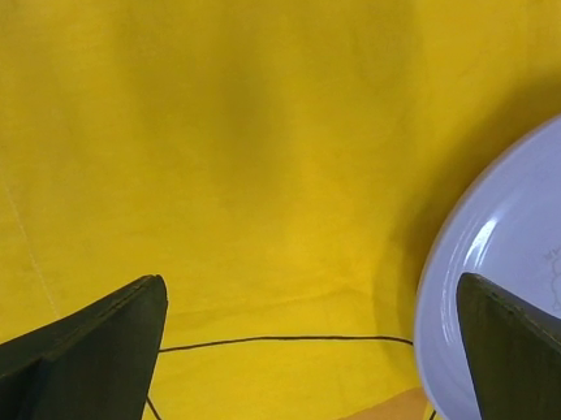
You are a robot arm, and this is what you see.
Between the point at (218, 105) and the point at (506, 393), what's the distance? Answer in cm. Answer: 14.4
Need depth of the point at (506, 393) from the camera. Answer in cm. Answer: 10.7
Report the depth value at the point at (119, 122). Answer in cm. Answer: 19.8
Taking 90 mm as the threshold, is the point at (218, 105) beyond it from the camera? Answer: yes
